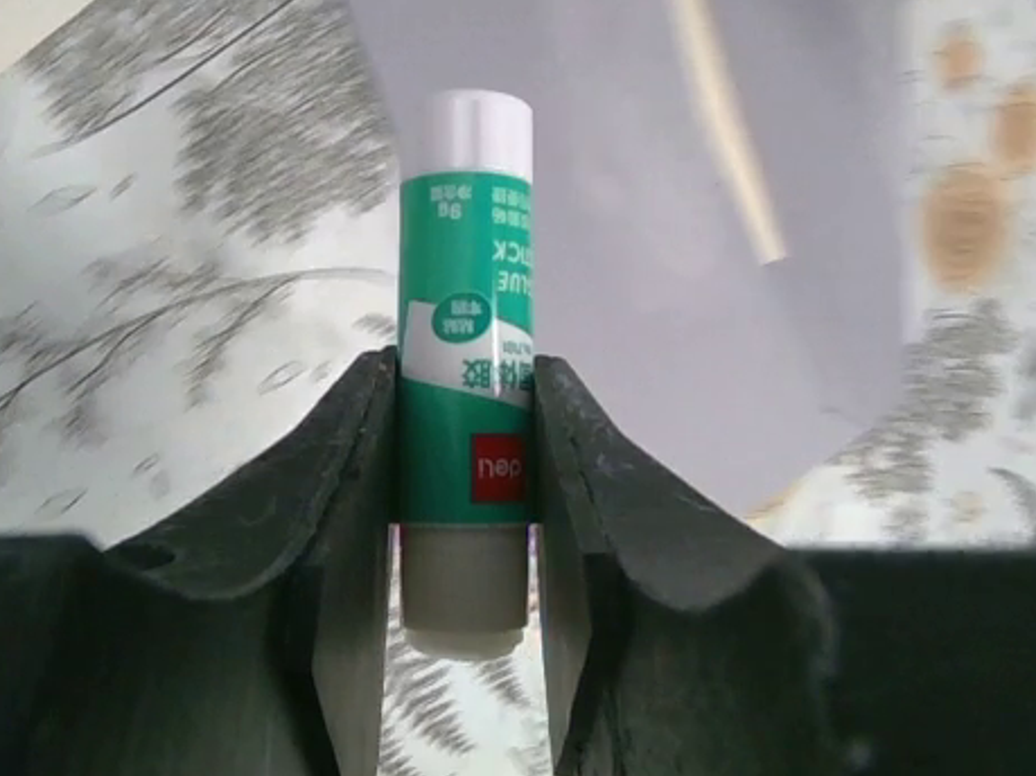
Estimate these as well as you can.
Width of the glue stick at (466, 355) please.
Roughly 18 millimeters.

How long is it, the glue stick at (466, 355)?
76 millimeters, roughly.

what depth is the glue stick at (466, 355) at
It's roughly 130 millimeters from the lens.

